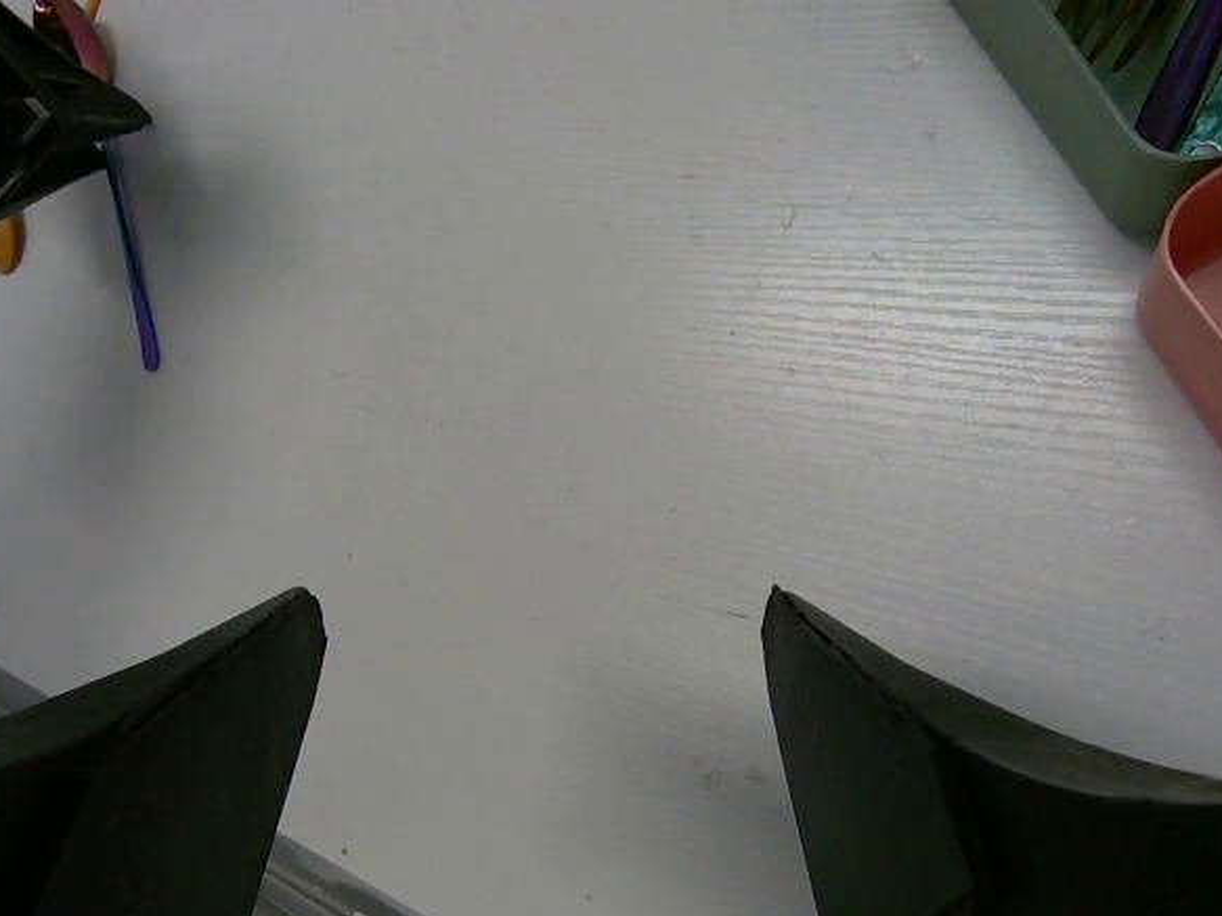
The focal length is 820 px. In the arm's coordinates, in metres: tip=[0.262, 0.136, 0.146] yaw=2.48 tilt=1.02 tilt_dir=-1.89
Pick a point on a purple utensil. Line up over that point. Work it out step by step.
Purple utensil: at (1174, 95)
Where the gripper would land: (761, 584)
Offset right in the picture: about 0.114 m
Offset up in the picture: about 0.129 m
Picture right, in the arm's axes = (cos(yaw), sin(yaw)) = (cos(2.48), sin(2.48)) = (-0.789, 0.614)
Picture up, in the arm's axes = (-sin(yaw), cos(yaw)) = (-0.614, -0.789)
Move = offset right * picture right + offset up * picture up = 0.114 * (-0.789, 0.614) + 0.129 * (-0.614, -0.789) = (-0.169, -0.032) m
Goal = tip + move = (0.262, 0.136) + (-0.169, -0.032) = (0.093, 0.104) m
Distance to move = sqrt((-0.169)^2 + (-0.032)^2) = 0.172 m
Lined up before the move (within 0.02 m)? 0.172 >= 0.02, so no
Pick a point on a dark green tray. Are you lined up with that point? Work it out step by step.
Dark green tray: at (1086, 105)
Where the gripper would land: (761, 584)
Offset right in the picture: about 0.092 m
Offset up in the picture: about 0.113 m
Picture right, in the arm's axes = (cos(yaw), sin(yaw)) = (cos(2.48), sin(2.48)) = (-0.789, 0.614)
Picture up, in the arm's axes = (-sin(yaw), cos(yaw)) = (-0.614, -0.789)
Move = offset right * picture right + offset up * picture up = 0.092 * (-0.789, 0.614) + 0.113 * (-0.614, -0.789) = (-0.142, -0.033) m
Goal = tip + move = (0.262, 0.136) + (-0.142, -0.033) = (0.120, 0.103) m
Distance to move = sqrt((-0.142)^2 + (-0.033)^2) = 0.146 m
Lined up (within 0.02 m)? 0.146 >= 0.02, so no
